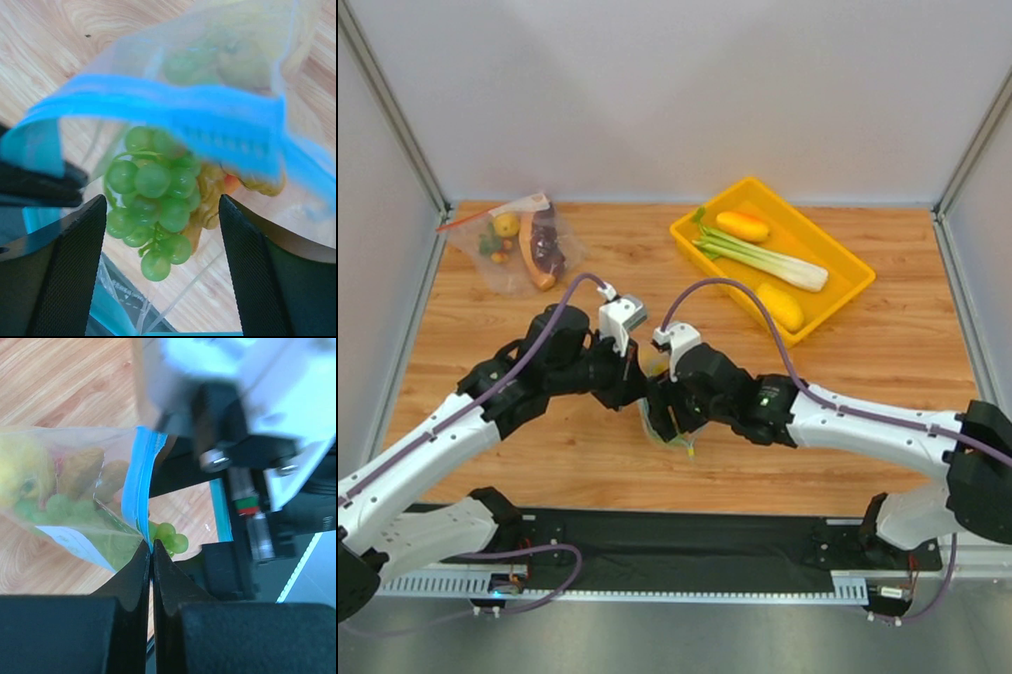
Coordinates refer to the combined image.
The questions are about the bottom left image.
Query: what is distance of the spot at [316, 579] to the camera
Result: 45.0 cm.
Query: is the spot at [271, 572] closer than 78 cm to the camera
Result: Yep.
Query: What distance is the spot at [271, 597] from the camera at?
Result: 40.8 cm.
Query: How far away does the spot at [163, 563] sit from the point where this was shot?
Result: 10.6 cm.
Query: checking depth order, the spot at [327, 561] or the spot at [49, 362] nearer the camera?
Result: The spot at [49, 362].
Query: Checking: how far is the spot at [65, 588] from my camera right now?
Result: 29.6 cm.
